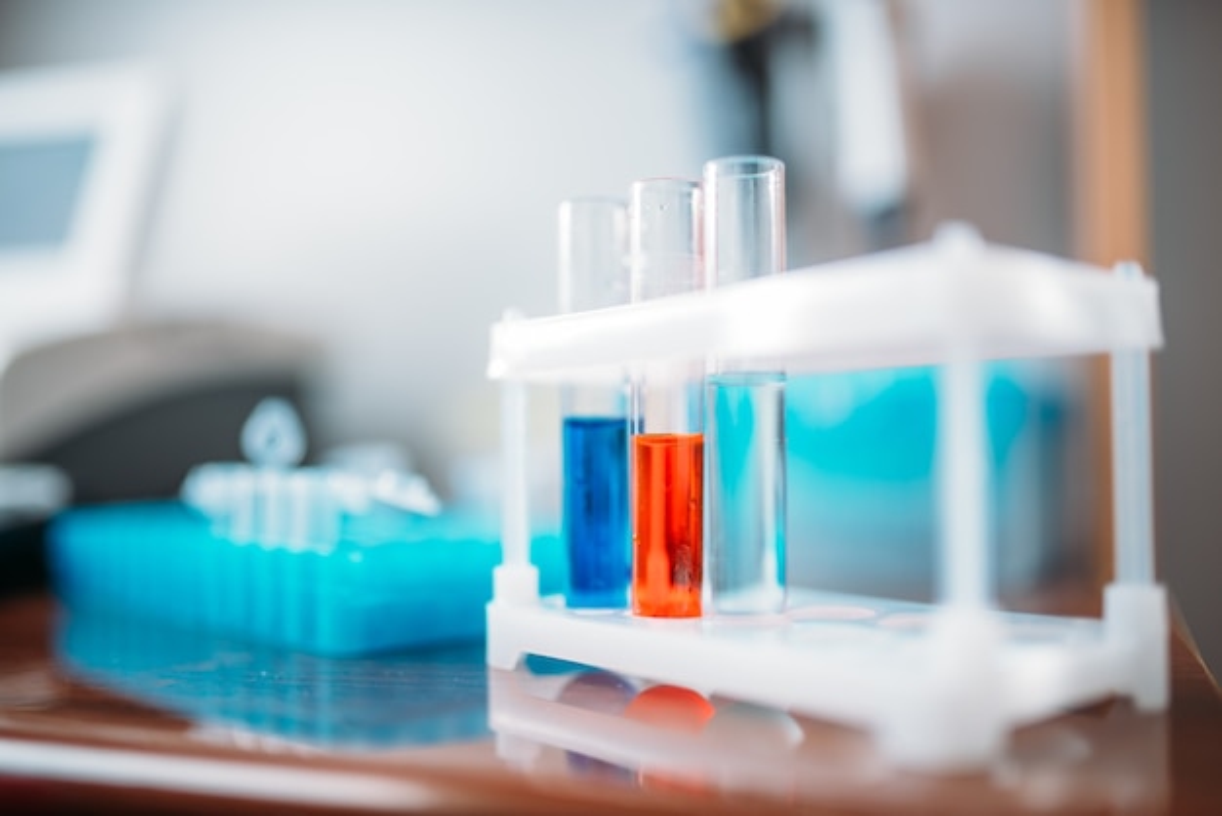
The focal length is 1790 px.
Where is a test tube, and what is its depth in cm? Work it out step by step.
Position in the image: (746, 395)
Opposite edges: (742, 157), (746, 610)
Span in the image = √((746 − 742)² + (610 − 157)²) = 453 px
Physical span ≈ 12.6 cm
Depth = focal length × physical span / span in the image = 1790 × 12.6 / 453 = 49.8 cm
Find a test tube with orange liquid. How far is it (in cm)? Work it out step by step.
Position in the image: (668, 408)
Opposite edges: (664, 178), (668, 615)
Span in the image = √((668 − 664)² + (615 − 178)²) = 437 px
Physical span ≈ 12.8 cm
Depth = focal length × physical span / span in the image = 1790 × 12.8 / 437 = 52.4 cm
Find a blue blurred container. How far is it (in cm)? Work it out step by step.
Position in the image: (289, 584)
Opposite edges: (51, 565), (559, 588)
Span in the image = √((559 − 51)² + (588 − 565)²) = 509 px
Physical span ≈ 17.1 cm
Depth = focal length × physical span / span in the image = 1790 × 17.1 / 509 = 60.1 cm
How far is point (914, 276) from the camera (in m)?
0.416
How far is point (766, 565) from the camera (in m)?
0.497
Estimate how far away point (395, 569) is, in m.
0.570
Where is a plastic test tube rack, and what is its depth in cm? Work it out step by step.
Position in the image: (834, 635)
Opposite edges: (506, 483), (1150, 512)
Span in the image = √((1150 − 506)² + (512 − 483)²) = 645 px
Physical span ≈ 16.0 cm
Depth = focal length × physical span / span in the image = 1790 × 16.0 / 645 = 44.4 cm
